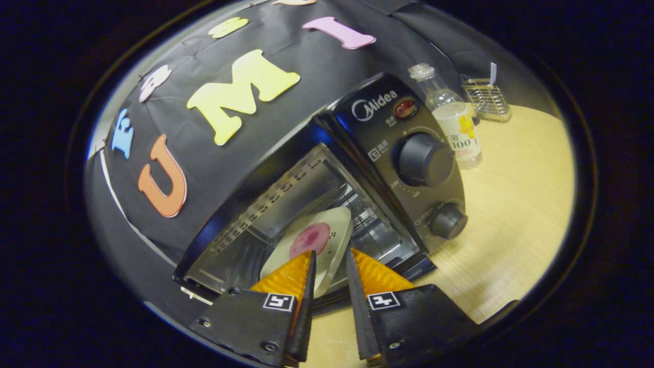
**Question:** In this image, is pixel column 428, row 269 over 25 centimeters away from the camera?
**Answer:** No

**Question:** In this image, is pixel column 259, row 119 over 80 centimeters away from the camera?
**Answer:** No

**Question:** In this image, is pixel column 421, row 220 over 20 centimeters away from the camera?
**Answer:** No

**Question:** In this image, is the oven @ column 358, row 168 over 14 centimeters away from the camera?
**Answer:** No

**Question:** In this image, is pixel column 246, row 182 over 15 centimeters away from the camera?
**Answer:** No

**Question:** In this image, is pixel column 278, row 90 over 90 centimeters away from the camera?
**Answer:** No

